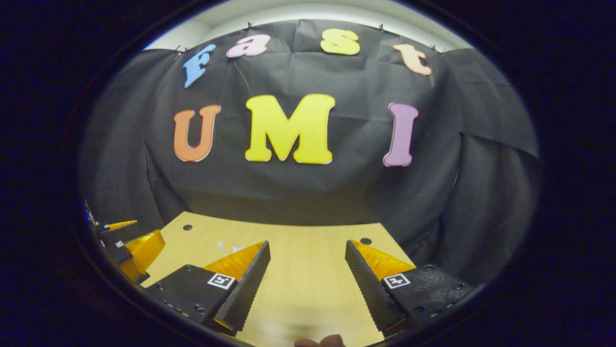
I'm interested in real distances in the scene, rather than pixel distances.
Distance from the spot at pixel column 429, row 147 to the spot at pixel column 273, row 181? Measured point to point, the spot at pixel column 273, row 181 and the spot at pixel column 429, row 147 are 67.8 cm apart.
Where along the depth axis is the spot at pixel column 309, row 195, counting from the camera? The spot at pixel column 309, row 195 appears at a camera distance of 58.1 cm.
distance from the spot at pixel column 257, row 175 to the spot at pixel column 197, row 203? Between the spot at pixel column 257, row 175 and the spot at pixel column 197, row 203, the distance is 37.9 cm.
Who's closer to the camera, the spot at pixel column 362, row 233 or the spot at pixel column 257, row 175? In the depth comparison of the spot at pixel column 362, row 233 and the spot at pixel column 257, row 175, the closer one is the spot at pixel column 257, row 175.
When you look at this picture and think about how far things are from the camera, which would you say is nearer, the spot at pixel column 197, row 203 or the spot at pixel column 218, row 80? Between the spot at pixel column 197, row 203 and the spot at pixel column 218, row 80, the one more in the foreground is the spot at pixel column 218, row 80.
